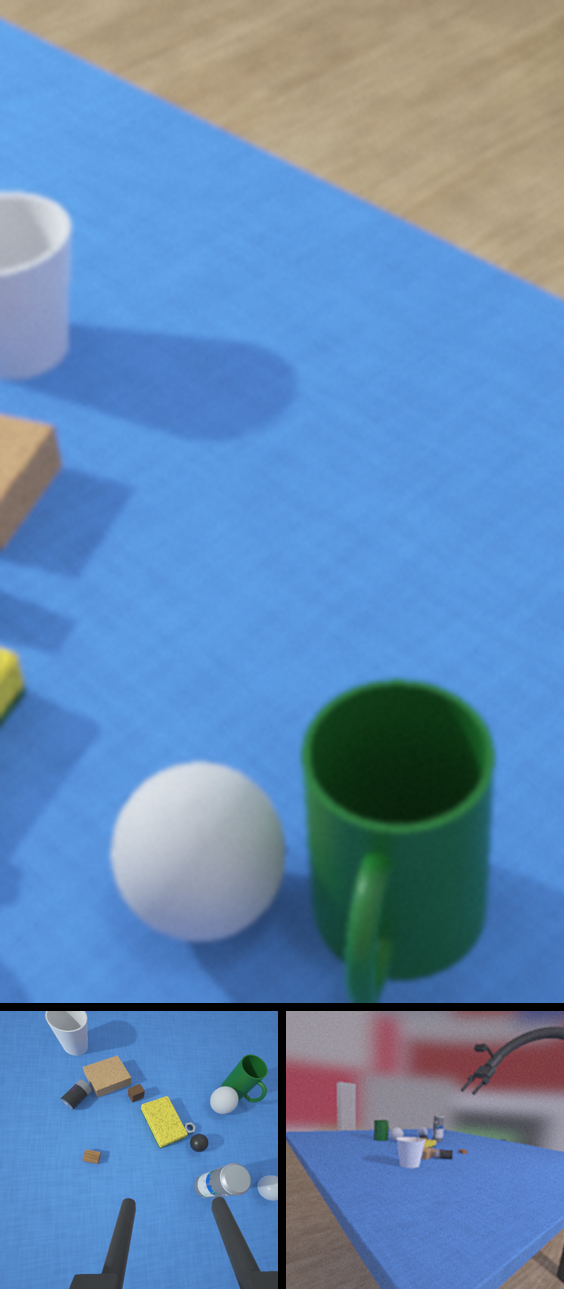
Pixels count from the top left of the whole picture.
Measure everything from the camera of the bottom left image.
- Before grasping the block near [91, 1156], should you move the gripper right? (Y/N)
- N.
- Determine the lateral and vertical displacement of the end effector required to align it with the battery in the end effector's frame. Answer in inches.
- Left 7.5 in / up 2.2 in.
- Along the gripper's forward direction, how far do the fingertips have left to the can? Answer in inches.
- ~5.0 in.
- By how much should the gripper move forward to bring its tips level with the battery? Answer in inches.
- ~11.4 in.
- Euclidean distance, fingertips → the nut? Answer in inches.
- ~12.7 in.
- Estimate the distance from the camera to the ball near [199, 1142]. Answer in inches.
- ~16.3 in.
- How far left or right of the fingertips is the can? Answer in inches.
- Right 3.6 in.
